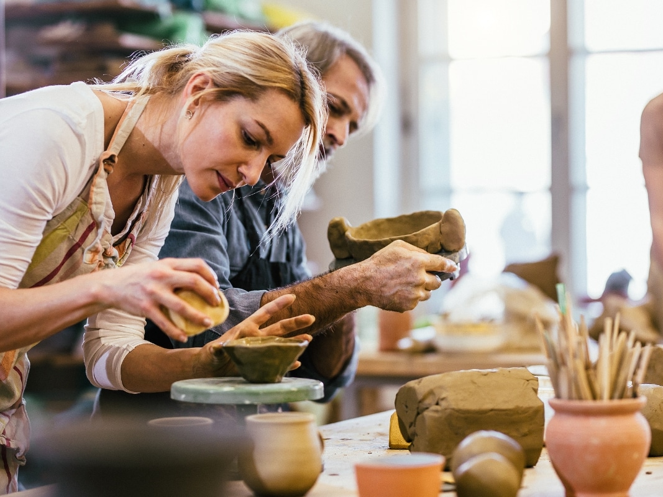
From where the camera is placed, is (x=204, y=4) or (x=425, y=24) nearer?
(x=204, y=4)

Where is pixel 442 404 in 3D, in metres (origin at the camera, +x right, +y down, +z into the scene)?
(0.20, 0.28, 1.44)

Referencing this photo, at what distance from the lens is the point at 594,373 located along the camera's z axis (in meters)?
1.25

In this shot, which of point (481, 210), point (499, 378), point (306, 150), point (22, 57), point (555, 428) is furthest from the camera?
point (481, 210)

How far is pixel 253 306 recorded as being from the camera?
197 centimetres

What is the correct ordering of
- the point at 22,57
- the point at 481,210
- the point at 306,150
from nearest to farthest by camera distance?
the point at 306,150, the point at 22,57, the point at 481,210

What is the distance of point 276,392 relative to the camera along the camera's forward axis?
4.10 ft

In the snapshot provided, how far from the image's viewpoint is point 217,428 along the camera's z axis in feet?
4.21

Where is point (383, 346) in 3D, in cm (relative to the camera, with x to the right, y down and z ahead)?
(25, 47, 389)

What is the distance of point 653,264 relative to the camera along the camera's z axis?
355 centimetres

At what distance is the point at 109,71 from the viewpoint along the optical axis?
3.69 metres

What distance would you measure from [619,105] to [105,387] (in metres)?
3.83

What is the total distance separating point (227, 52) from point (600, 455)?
102 centimetres

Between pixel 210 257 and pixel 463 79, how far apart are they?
132 inches

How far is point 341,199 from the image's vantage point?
4.88m

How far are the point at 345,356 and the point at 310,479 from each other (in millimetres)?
1130

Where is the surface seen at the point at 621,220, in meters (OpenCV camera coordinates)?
(1.67, -0.16, 4.71)

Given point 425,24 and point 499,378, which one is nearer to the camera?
point 499,378

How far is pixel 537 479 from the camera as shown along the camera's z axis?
1408 millimetres

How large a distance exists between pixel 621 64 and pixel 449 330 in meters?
2.09

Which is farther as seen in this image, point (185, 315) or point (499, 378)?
point (499, 378)

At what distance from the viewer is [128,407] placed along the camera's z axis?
2.07 m

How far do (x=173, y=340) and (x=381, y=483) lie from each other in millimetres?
1049
